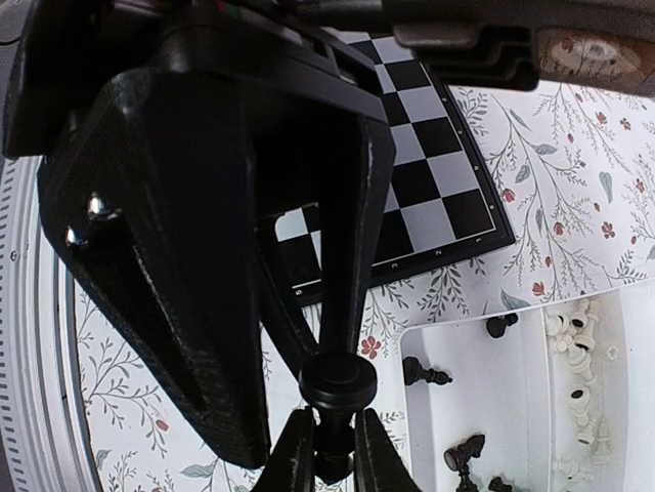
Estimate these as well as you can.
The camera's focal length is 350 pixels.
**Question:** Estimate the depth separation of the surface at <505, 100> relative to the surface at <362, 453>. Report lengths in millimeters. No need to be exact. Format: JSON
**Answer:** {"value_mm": 205}

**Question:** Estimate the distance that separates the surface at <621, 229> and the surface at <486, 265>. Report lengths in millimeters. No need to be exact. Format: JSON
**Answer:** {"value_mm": 155}

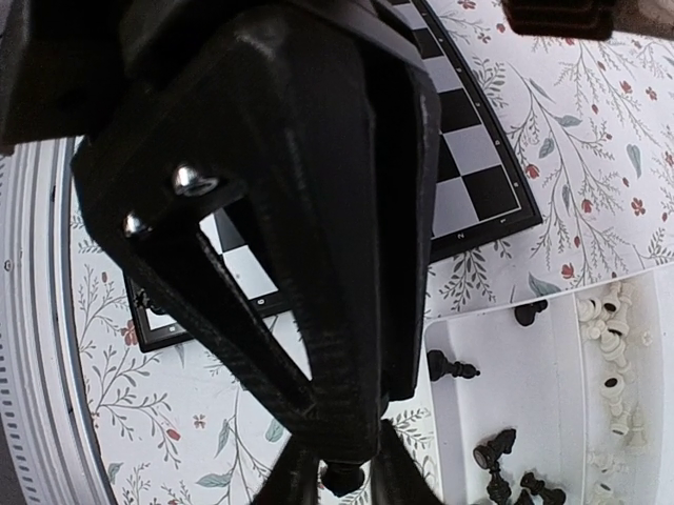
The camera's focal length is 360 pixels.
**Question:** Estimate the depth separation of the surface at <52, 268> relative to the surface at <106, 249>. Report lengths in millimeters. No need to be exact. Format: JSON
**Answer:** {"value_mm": 176}

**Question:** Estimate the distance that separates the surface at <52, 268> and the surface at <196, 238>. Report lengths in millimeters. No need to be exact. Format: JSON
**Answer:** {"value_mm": 271}

